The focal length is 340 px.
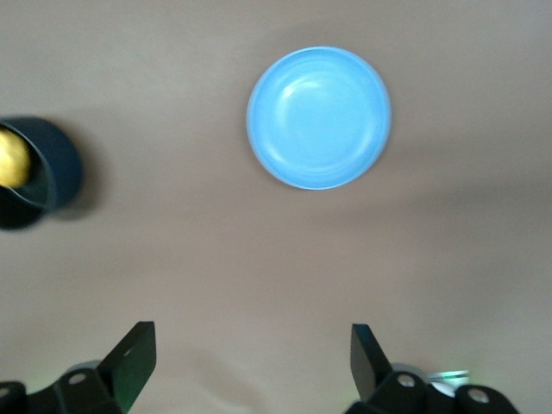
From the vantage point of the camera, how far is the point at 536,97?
46.6cm

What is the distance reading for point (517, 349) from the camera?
59.5cm

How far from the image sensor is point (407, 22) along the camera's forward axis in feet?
1.471

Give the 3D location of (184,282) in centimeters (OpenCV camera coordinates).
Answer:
(-17.0, 13.4, 60.4)

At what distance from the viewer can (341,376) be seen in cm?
64.1

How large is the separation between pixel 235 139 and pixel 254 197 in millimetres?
98

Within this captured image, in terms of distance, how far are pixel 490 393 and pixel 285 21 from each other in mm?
482

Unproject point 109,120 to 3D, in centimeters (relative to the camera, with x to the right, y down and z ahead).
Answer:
(-26.5, -13.8, 52.1)

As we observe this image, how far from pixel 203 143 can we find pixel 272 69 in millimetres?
154

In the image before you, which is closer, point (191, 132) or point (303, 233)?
point (191, 132)

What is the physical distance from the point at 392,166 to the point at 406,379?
0.445m

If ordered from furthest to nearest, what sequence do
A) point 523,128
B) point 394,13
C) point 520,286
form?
1. point 520,286
2. point 523,128
3. point 394,13

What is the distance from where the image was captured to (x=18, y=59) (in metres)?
0.501

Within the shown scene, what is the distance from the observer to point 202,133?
0.516 m

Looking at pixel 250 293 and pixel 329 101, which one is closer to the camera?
pixel 329 101

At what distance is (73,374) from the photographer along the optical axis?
10.5 cm

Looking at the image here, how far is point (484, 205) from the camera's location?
0.519 m
